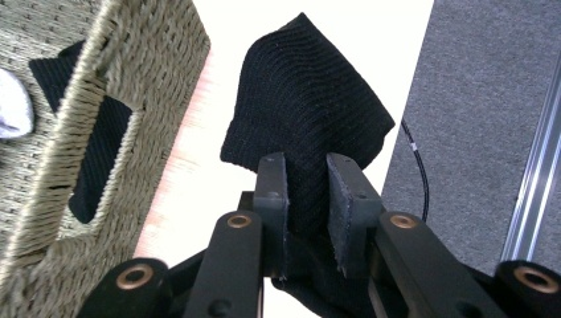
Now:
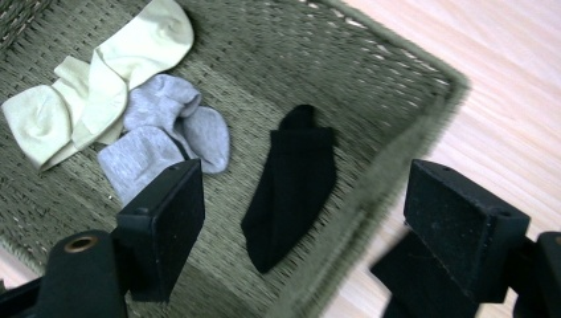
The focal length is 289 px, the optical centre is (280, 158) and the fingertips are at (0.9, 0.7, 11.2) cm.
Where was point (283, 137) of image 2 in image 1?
[65, 65]
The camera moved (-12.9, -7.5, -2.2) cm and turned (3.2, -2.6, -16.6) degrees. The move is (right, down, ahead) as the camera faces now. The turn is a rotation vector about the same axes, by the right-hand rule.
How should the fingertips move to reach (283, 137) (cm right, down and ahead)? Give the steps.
Match in image 1: (65, 65)
Lens distortion: small
Corrected for the turn = (65, 65) rotated by (-3.2, 2.6, 16.6) degrees = (120, 32)
Parallax in x = 120 − 283 = -163 px
Pixels from centre = 120 − 280 = -160 px
Depth = (focal length × move right − pixels from centre × move ahead) ÷ parallax = (289 × (-12.9) − (-160) × (-2.2)) ÷ (-163) = (-3728.1 − 352) ÷ (-163) = -4080.1 ÷ (-163) = 25.0 cm
Right of the camera = (x − centre x) × depth ÷ focal length = (283 − 280) × 25.0 ÷ 289 = 0.3 cm
Down from the camera = (y − centre y) × depth ÷ focal length = (137 − 158) × 25.0 ÷ 289 = -1.8 cm
From the fingertips = (right, down, depth) − fingertips = (0.3, -1.8, 25.0) − (0.9, 0.7, 11.2) = (-0.6, -2.5, 13.8) cm
Between the fingers? no
